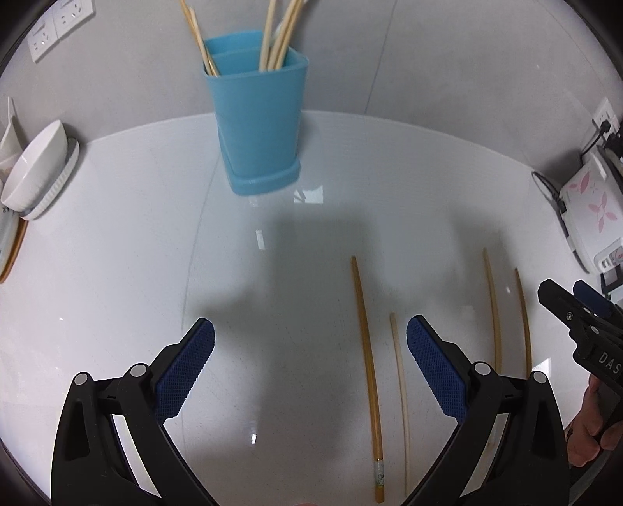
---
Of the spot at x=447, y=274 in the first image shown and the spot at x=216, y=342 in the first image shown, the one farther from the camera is the spot at x=447, y=274 in the first image shown.
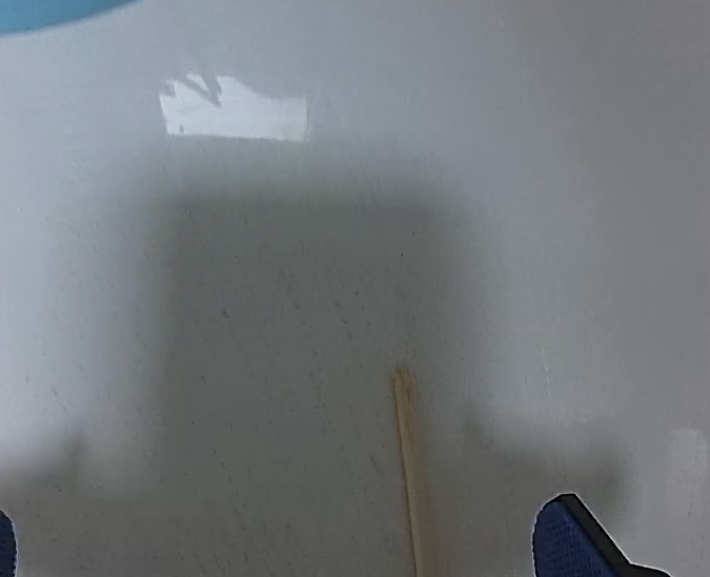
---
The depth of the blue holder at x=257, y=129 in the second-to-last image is 16.8 cm.
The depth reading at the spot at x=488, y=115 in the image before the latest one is 26.7 cm.
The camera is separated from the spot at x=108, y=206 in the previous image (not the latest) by 22.4 cm.
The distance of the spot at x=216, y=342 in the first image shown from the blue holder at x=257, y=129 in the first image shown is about 17.7 cm.
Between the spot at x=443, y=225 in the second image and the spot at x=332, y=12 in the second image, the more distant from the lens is the spot at x=332, y=12 in the second image.
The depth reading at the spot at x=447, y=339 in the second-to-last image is 19.6 cm.
